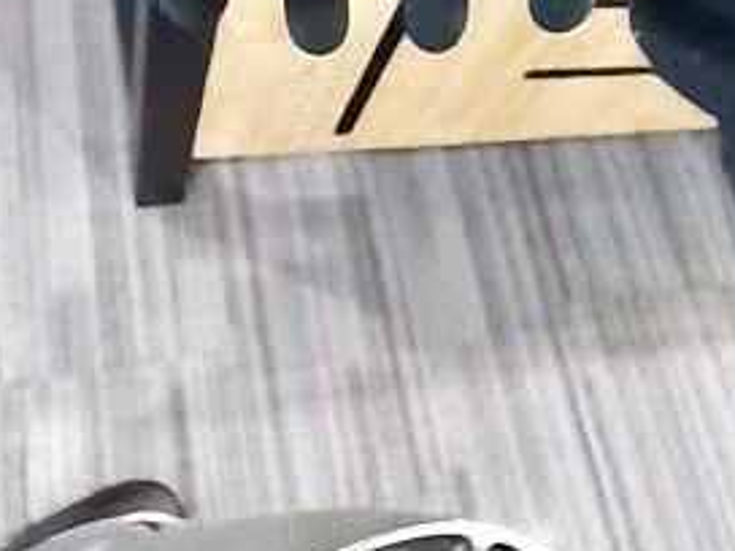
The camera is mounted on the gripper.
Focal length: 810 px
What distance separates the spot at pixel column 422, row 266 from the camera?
29.0 in

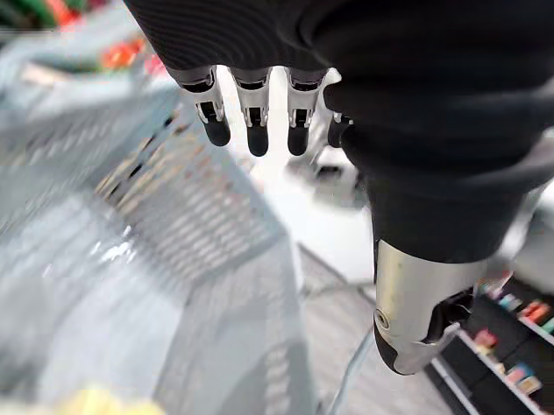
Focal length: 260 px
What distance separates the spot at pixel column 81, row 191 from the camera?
13.5 in

